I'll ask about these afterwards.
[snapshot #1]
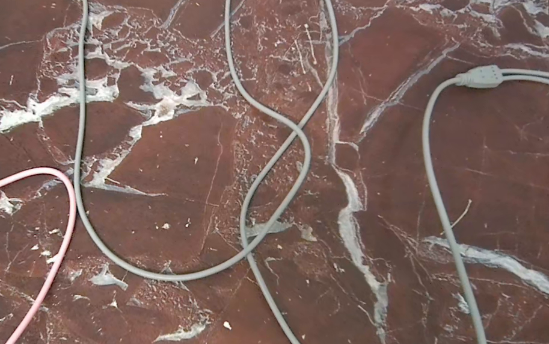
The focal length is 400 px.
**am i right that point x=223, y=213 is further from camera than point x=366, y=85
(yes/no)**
no

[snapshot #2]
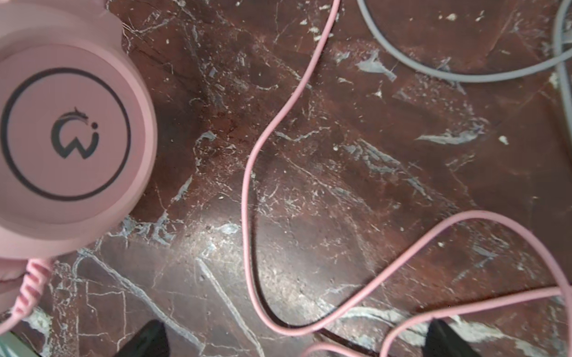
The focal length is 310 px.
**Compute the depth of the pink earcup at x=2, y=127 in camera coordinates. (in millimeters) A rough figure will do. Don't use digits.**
one hundred fourteen millimetres

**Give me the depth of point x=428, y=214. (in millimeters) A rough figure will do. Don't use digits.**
one hundred eighty-nine millimetres

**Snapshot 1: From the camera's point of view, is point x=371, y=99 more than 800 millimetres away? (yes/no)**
no

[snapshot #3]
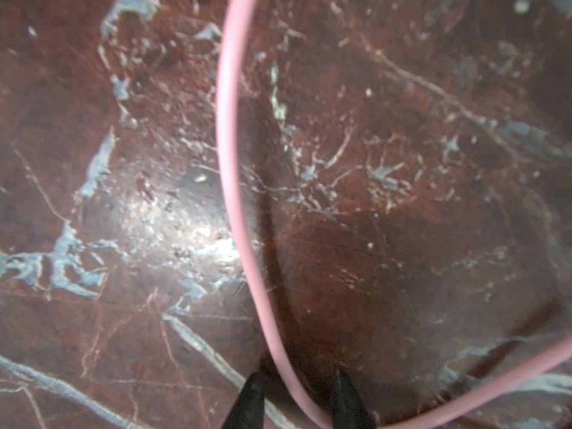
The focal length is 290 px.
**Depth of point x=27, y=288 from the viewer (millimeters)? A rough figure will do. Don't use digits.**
one hundred millimetres

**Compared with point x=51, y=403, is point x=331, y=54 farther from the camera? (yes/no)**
no

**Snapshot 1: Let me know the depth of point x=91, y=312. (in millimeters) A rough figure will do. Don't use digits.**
two hundred forty-three millimetres

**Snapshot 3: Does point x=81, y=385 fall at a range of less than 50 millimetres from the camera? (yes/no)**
no

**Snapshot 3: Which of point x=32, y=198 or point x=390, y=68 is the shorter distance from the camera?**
point x=390, y=68

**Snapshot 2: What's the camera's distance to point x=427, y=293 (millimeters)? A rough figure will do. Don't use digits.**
one hundred ninety-two millimetres

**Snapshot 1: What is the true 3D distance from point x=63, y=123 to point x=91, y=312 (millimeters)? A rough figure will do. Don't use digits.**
one hundred thirty-six millimetres

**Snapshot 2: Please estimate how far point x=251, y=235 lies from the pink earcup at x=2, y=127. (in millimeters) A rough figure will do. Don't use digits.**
one hundred forty-two millimetres

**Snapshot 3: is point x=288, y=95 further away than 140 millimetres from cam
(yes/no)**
no

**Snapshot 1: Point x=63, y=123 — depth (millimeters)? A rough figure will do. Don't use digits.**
two hundred ninety-one millimetres

